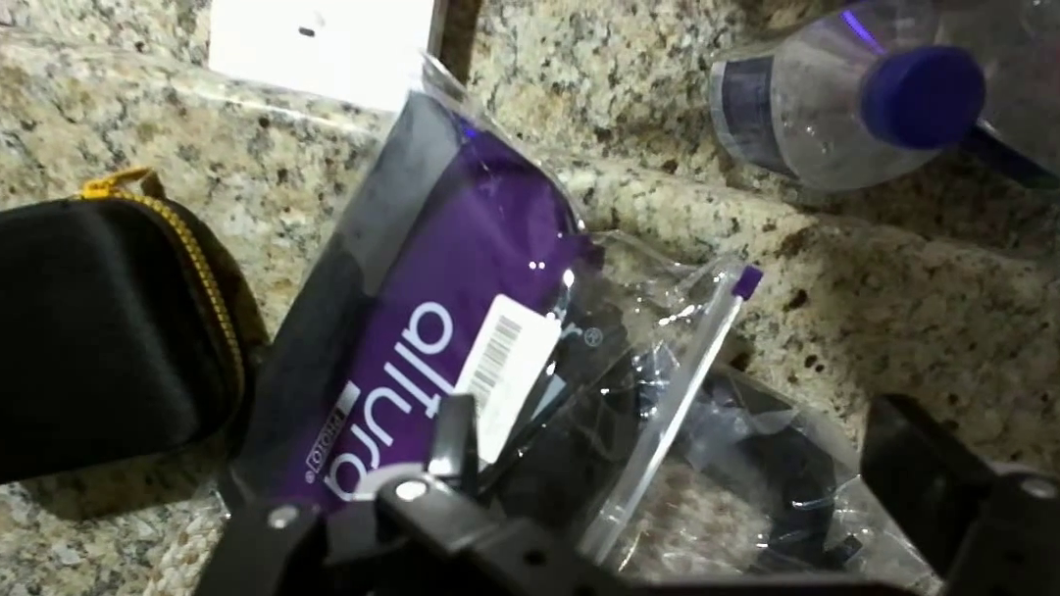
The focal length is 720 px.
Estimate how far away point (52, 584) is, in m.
0.350
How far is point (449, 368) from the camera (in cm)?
24.0
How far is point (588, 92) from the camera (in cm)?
38.1
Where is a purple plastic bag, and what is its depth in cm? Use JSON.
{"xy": [489, 230], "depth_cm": 23.2}
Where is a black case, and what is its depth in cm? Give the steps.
Position in the image: (59, 332)
Edges: (45, 202), (99, 463)
Apparent span = sqrt((99 - 45)**2 + (463 - 202)**2) = 267 px
Actual span ~ 9.4 cm
Distance = focal length * actual span / apparent span = 720 * 9.4 / 267 = 25.3 cm
